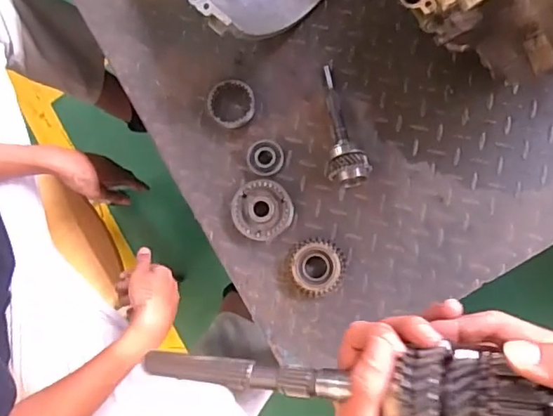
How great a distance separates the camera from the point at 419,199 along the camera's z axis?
27.99 inches

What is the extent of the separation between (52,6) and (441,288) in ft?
2.78

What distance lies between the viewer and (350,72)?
74.2cm

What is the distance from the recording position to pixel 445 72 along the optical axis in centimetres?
72.2

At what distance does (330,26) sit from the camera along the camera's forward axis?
2.465 feet

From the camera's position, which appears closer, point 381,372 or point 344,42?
point 381,372

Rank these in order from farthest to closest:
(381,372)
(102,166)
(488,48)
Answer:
(102,166)
(488,48)
(381,372)

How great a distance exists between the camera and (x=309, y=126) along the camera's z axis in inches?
29.26

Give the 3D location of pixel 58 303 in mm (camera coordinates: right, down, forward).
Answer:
(-355, 155, 883)

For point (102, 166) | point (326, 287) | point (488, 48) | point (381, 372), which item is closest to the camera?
point (381, 372)

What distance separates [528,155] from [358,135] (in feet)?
0.71

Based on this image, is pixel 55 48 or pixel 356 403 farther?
pixel 55 48

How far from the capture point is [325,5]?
2.485ft

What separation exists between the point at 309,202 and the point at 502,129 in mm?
269

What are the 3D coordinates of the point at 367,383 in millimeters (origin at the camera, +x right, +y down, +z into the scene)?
(51, 99, 305)

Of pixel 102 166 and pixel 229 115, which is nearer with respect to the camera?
pixel 229 115

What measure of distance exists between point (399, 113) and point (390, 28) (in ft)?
0.42

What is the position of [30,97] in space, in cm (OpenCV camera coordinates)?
(-66.5, -29.9, 146.5)

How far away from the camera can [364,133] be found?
0.73 m

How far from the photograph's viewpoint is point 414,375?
0.30 m

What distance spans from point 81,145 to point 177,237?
37.2cm

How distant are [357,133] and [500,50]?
19.8 centimetres

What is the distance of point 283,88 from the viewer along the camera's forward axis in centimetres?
75.6
